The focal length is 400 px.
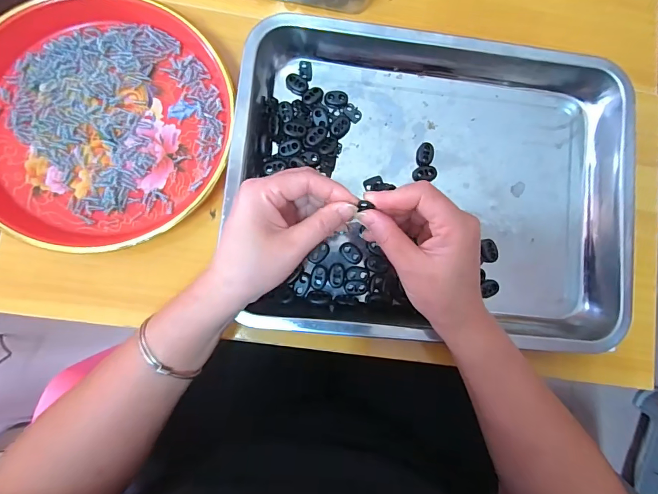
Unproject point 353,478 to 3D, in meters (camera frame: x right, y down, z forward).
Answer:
(0.022, 0.193, 0.350)

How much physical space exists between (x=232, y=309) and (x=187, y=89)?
215mm

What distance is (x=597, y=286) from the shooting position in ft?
1.156

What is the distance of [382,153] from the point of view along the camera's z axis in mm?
367

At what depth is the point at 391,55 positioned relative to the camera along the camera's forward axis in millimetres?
357

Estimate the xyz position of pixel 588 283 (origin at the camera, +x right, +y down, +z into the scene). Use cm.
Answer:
(24.6, 3.4, 35.9)

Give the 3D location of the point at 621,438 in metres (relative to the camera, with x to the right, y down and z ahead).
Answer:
(0.728, 0.471, 0.966)

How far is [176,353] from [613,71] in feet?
1.427

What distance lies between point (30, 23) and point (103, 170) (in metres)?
0.141

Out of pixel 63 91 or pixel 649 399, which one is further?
pixel 649 399

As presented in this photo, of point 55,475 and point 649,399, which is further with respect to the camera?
point 649,399

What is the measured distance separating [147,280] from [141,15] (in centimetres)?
24.2

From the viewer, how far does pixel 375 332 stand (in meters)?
0.355

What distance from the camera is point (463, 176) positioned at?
0.370 metres

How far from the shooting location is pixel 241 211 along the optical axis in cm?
26.1

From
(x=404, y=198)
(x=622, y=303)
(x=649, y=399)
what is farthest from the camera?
(x=649, y=399)

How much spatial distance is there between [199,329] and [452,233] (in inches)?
7.05

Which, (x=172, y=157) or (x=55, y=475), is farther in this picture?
(x=172, y=157)

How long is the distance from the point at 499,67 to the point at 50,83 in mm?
410

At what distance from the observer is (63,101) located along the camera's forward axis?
14.20 inches

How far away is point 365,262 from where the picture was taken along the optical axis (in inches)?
14.17

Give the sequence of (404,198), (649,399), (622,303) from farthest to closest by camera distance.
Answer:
(649,399)
(622,303)
(404,198)

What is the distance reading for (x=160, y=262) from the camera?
364 millimetres
